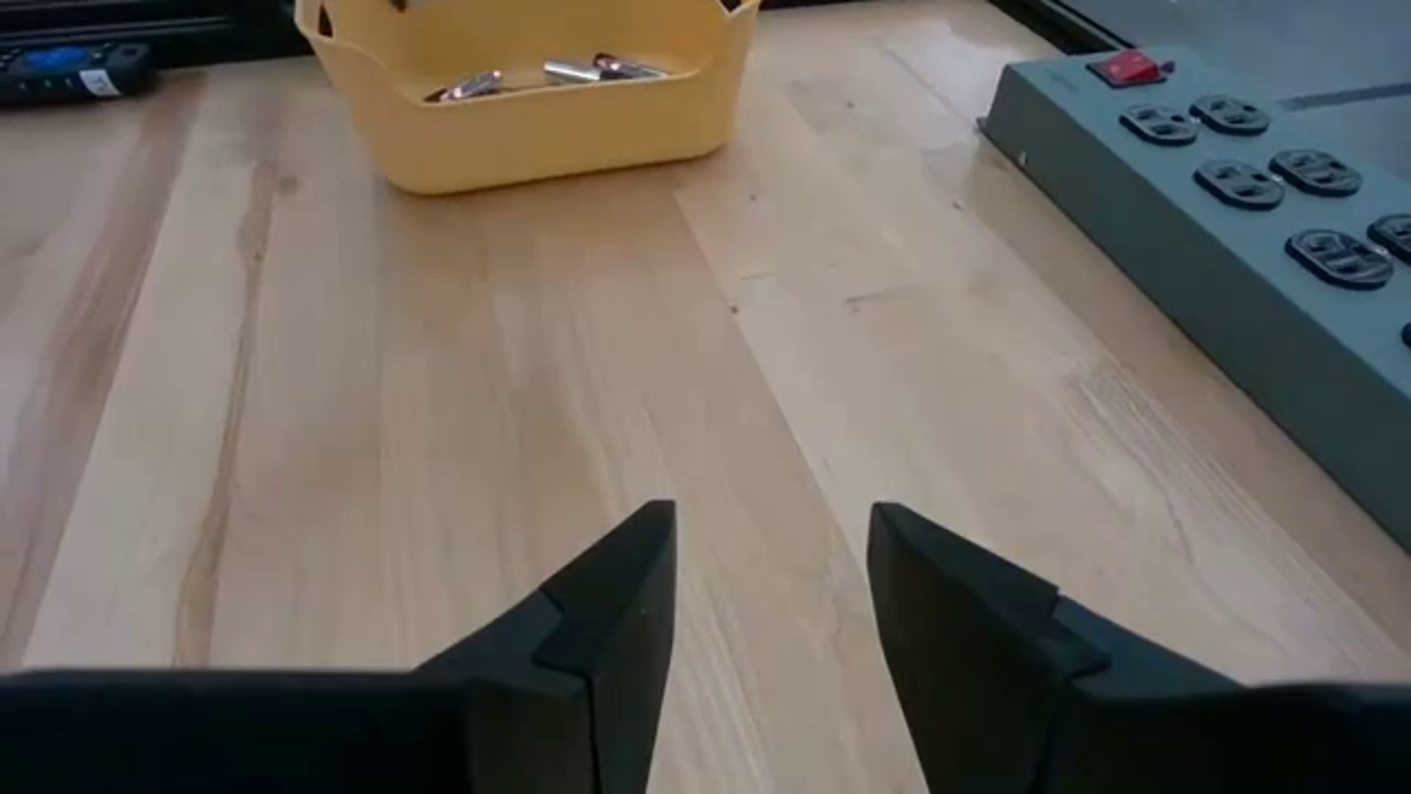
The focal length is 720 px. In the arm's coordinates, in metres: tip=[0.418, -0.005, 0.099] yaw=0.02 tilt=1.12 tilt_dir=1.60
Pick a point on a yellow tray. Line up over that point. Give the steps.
Yellow tray: at (556, 131)
Spot straight below the gripper: (761, 750)
Gap right in the picture: about -0.082 m
Gap up in the picture: about 0.251 m
Picture right, in the arm's axes = (cos(yaw), sin(yaw)) = (cos(0.02), sin(0.02)) = (1.000, 0.020)
Picture up, in the arm's axes = (-sin(yaw), cos(yaw)) = (-0.020, 1.000)
Move = gap right * picture right + gap up * picture up = -0.082 * (1.000, 0.020) + 0.251 * (-0.020, 1.000) = (-0.087, 0.249) m
New position = tip + move = (0.418, -0.005) + (-0.087, 0.249) = (0.331, 0.244) m
Length of the move = sqrt((-0.087)^2 + 0.249^2) = 0.264 m
Already lined up (within 0.02 m)? 0.264 >= 0.02, so no
